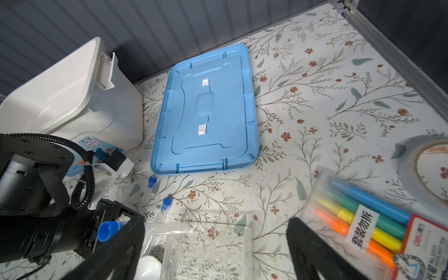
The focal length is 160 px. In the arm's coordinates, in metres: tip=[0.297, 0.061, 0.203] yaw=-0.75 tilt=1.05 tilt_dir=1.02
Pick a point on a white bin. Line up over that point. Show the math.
White bin: pixel (81, 98)
Spot straight below the gripper: (254, 233)
Gap right in the image ≈ -0.247 m
Gap up in the image ≈ 0.191 m
Image right, in the arm's axes = (cos(yaw), sin(yaw)) = (cos(-0.75), sin(-0.75)) = (0.732, -0.682)
Image up, in the arm's axes = (-sin(yaw), cos(yaw)) = (0.682, 0.732)
Move = gap right × image right + gap up × image up = -0.247 × (0.732, -0.682) + 0.191 × (0.682, 0.732) = (-0.051, 0.308) m
Target = tip + move = (0.297, 0.061) + (-0.051, 0.308) = (0.246, 0.369) m
Distance to move = √((-0.051)² + 0.308²) = 0.312 m
Lined up before moving (within 0.02 m)? 0.312 ≥ 0.02, so no
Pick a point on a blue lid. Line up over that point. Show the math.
Blue lid: pixel (206, 133)
Spot straight below the gripper: (254, 233)
Gap right in the image ≈ -0.081 m
Gap up in the image ≈ 0.184 m
Image right, in the arm's axes = (cos(yaw), sin(yaw)) = (cos(-0.75), sin(-0.75)) = (0.732, -0.682)
Image up, in the arm's axes = (-sin(yaw), cos(yaw)) = (0.682, 0.732)
Move = gap right × image right + gap up × image up = -0.081 × (0.732, -0.682) + 0.184 × (0.682, 0.732) = (0.066, 0.190) m
Target = tip + move = (0.297, 0.061) + (0.066, 0.190) = (0.363, 0.251) m
Distance to move = √(0.066² + 0.190²) = 0.201 m
Lined up before moving (within 0.02 m)? 0.201 ≥ 0.02, so no
